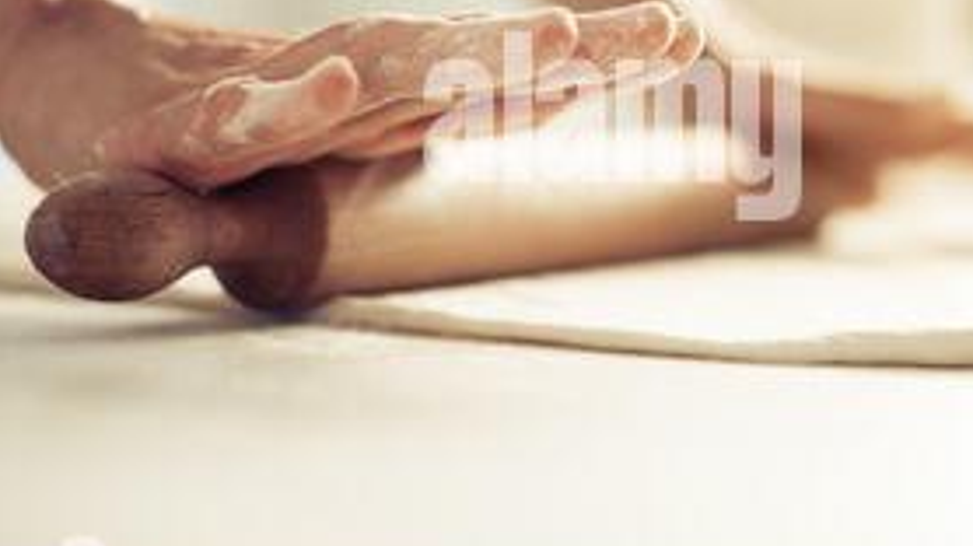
- Teleop here, how wide is the rolling pin handle so I can set the jaws?
[a] 2 cm
[b] 7 cm
[c] 1 cm
[d] 4 cm
- d
- From where this photo was taken, how far away is the rolling pin handle?
[a] 41 cm
[b] 89 cm
[c] 193 cm
- b
